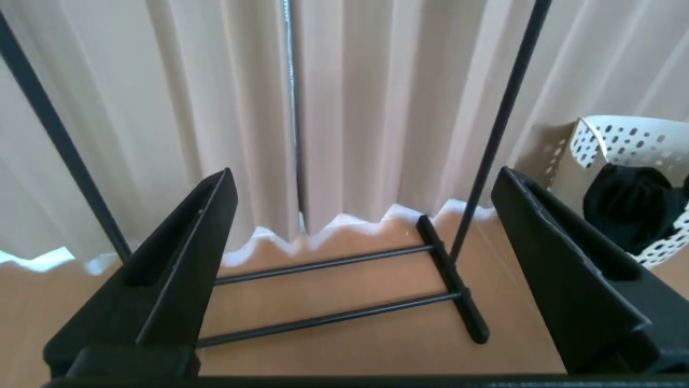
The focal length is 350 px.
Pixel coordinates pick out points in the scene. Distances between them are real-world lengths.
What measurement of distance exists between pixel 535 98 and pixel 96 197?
98.5cm

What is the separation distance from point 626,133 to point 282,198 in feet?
3.429

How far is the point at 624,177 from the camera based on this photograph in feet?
2.588

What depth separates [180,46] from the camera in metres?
0.630

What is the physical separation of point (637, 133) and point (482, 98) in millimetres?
530

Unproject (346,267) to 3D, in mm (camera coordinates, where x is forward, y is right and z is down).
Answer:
(1002, 15, 213)

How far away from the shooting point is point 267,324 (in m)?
0.867

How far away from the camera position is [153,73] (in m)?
0.693

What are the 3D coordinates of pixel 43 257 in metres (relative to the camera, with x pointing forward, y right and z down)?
(0.980, -0.830, 0.181)

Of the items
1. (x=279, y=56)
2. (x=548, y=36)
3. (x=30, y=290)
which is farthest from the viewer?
(x=30, y=290)

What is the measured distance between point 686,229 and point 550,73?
489mm

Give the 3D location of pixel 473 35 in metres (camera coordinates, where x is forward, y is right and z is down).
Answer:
(0.744, 0.280, -0.333)

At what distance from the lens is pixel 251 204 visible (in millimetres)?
979

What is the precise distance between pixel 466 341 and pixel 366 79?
659mm

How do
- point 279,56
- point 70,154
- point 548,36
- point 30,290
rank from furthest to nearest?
point 30,290
point 548,36
point 279,56
point 70,154

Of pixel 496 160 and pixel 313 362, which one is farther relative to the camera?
pixel 496 160

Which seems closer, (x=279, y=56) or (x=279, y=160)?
(x=279, y=56)

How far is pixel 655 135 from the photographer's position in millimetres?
1036

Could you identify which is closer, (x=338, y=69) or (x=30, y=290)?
(x=338, y=69)

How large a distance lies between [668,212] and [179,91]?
105.1 cm

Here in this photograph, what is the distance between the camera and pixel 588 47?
86.4cm

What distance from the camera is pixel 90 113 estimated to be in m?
0.724

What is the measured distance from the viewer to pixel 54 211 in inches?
34.14
